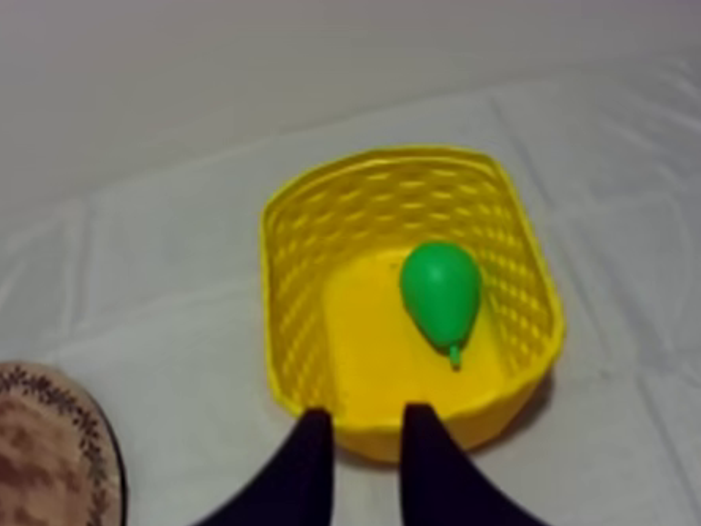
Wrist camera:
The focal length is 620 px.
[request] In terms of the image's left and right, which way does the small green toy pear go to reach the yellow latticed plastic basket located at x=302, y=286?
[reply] left
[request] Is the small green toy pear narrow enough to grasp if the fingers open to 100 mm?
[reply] yep
